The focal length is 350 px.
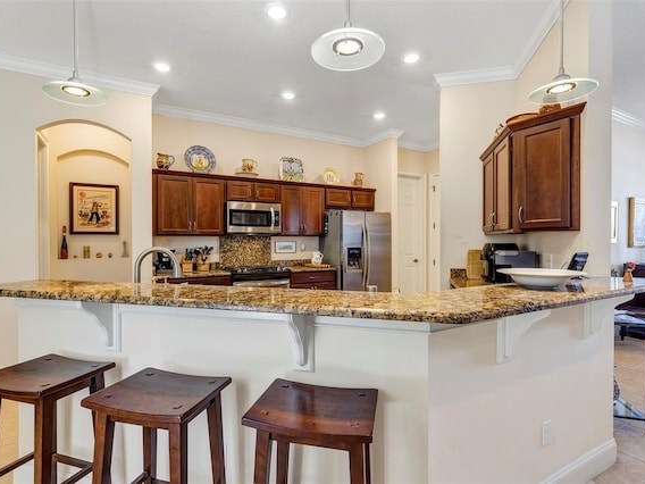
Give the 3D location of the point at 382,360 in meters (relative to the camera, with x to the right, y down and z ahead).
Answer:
(0.23, 0.46, 1.36)

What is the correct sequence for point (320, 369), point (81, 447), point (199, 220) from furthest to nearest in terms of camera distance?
point (199, 220) > point (81, 447) > point (320, 369)

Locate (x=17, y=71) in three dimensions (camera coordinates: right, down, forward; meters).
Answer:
(-2.80, -1.57, 3.15)

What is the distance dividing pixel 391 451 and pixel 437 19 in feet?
9.31

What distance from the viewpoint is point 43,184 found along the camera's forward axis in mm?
3887

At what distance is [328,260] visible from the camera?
17.1 ft

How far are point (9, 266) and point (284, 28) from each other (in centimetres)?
322

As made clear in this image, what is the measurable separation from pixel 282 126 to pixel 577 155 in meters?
3.83

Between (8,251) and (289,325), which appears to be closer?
(289,325)

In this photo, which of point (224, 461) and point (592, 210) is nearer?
point (224, 461)

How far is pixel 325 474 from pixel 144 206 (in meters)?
3.24

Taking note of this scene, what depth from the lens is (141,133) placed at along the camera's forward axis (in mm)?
3663

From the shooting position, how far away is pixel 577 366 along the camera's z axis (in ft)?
6.19

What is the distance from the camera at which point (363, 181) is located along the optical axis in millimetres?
5826

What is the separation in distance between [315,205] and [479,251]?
2.45 meters

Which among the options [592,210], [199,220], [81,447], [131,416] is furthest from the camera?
[199,220]

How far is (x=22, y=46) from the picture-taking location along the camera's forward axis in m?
2.92

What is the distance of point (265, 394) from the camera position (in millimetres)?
1277

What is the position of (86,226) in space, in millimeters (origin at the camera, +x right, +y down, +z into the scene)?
(-2936, -191, 4291)

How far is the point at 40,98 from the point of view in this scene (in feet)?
10.7

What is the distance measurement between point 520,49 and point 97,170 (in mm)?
4808

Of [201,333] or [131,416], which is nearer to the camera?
[131,416]

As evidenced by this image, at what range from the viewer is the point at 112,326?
5.43 ft
